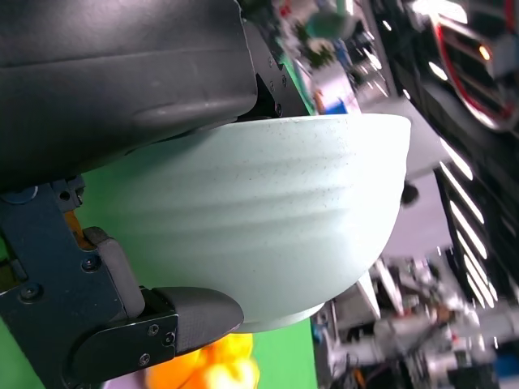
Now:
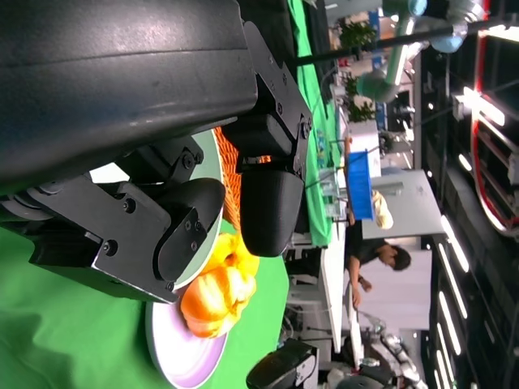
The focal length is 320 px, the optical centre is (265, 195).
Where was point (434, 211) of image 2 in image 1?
[430, 134]
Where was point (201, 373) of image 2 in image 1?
out of view
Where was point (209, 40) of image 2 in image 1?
moved
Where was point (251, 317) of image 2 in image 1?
[274, 354]
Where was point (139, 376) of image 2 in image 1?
out of view
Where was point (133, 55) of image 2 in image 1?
moved
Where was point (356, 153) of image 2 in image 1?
[330, 105]
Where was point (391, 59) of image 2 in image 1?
out of view
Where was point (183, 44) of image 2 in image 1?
moved
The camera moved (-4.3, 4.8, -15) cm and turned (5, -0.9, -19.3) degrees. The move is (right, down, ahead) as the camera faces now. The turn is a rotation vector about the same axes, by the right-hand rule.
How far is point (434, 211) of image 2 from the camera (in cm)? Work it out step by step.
Match in image 1: (430, 134)
Lens distortion: small
With the camera's turn undone = (430, 134) rotated by (-5, 0.9, 19.3) degrees = (442, 220)
Disparity in y = 220 - 211 = 9 px, too small to triangulate
Depth by eye: about 146.3 cm
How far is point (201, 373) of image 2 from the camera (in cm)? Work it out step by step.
Match in image 1: out of view, so can't triangulate
Depth by eye: about 41.9 cm
